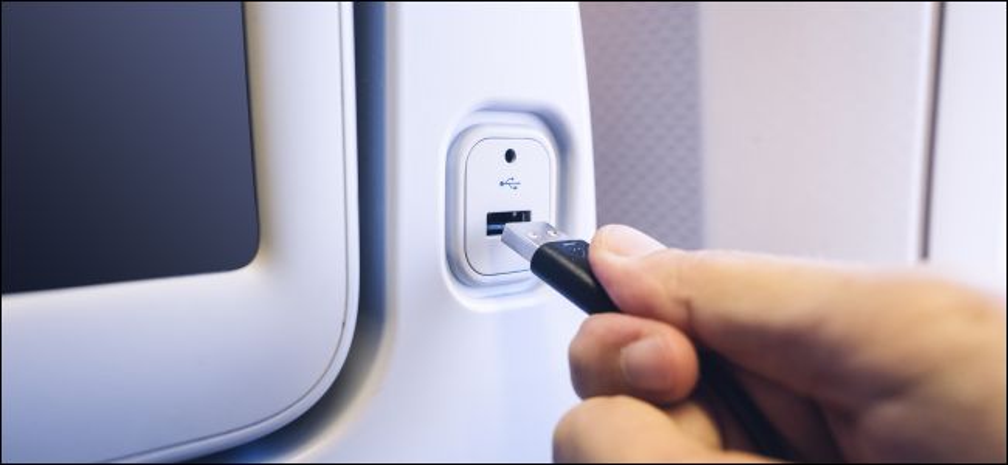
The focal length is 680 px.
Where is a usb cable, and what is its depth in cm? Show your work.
Pixel: (594, 299)
Edges: (504, 225), (793, 454)
Apparent size = √((793 − 504)² + (454 − 225)²) = 369 px
True size ≈ 7.5 cm
Depth = focal length × true size / apparent size = 680 × 7.5 / 369 = 13.8 cm
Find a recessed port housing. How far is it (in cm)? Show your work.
Pixel: (497, 196)
Edges: (473, 285), (517, 118)
Apparent size = √((517 − 473)² + (285 − 118)²) = 173 px
True size ≈ 4.4 cm
Depth = focal length × true size / apparent size = 680 × 4.4 / 173 = 17.3 cm
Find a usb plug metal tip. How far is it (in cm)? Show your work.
Pixel: (529, 237)
Edges: (501, 239), (566, 236)
Apparent size = √((566 − 501)² + (239 − 236)²) = 65 px
True size ≈ 1.6 cm
Depth = focal length × true size / apparent size = 680 × 1.6 / 65 = 16.7 cm
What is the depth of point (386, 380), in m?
0.164
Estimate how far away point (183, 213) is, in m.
0.138
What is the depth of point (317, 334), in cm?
15.3
